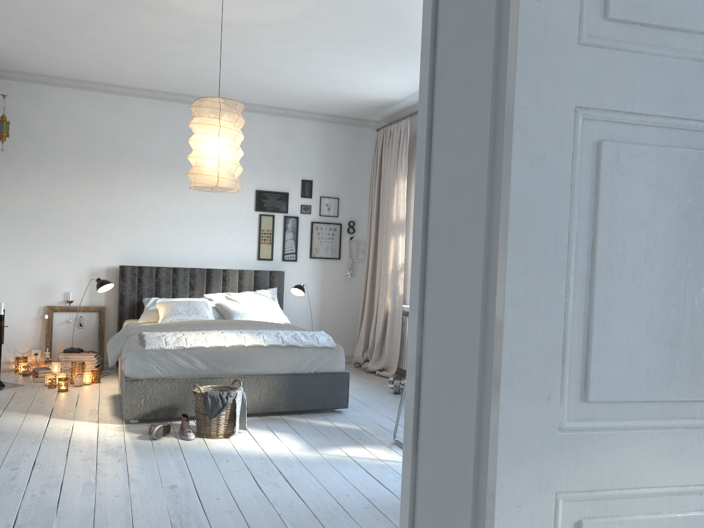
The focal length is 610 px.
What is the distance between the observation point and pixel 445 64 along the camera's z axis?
133 centimetres

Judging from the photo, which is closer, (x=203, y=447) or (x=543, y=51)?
(x=543, y=51)

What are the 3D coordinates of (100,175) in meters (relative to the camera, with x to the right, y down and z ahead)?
(-2.50, -0.99, 6.05)

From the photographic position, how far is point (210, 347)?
4.38 metres

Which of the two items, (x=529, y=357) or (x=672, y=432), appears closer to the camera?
(x=529, y=357)

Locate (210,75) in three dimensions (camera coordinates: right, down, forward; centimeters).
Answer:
(-130, -182, 556)

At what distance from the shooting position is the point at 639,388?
1.17 m

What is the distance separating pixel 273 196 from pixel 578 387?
5803mm

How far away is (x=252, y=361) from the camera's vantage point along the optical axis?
14.5ft

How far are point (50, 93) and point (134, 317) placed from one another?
2.31m

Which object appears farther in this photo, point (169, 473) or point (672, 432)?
point (169, 473)

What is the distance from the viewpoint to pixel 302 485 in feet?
10.5

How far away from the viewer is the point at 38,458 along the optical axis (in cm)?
342

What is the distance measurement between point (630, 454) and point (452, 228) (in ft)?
1.84

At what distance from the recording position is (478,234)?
3.91 feet

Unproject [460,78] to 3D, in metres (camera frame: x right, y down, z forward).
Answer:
(0.23, -0.41, 1.27)

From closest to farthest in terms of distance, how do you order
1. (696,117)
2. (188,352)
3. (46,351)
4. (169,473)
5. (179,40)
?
(696,117), (169,473), (188,352), (179,40), (46,351)

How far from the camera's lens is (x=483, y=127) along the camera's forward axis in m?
1.19

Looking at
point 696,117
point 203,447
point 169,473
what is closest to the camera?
point 696,117

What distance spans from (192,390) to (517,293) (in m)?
3.26

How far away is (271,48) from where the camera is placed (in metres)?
4.76

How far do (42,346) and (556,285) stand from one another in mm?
5902

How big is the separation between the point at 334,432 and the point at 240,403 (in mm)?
687
